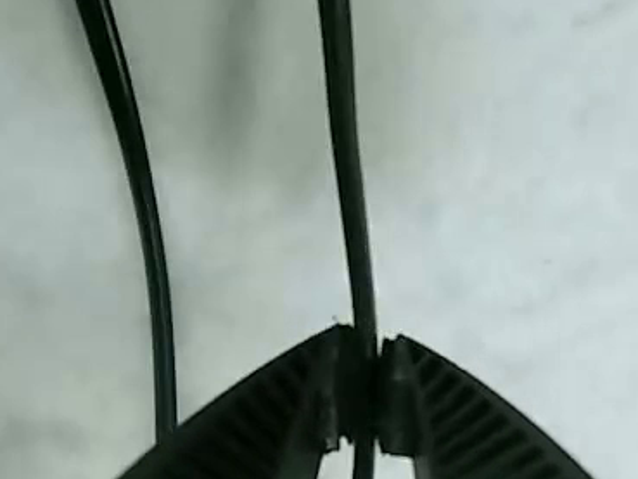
Prompt: Can you tell how far the spot at pixel column 180, row 196 is from the camera (centimetres)?
Response: 14.6 centimeters.

Prompt: From where this photo was taken, how far away is the spot at pixel column 606, row 379 (centimetres)?
Response: 15.8 centimeters.

Prompt: Kindly provide the distance between the spot at pixel column 116, row 336 and the spot at pixel column 180, row 196. Give it in centimetres.
Response: 3.1 centimeters.

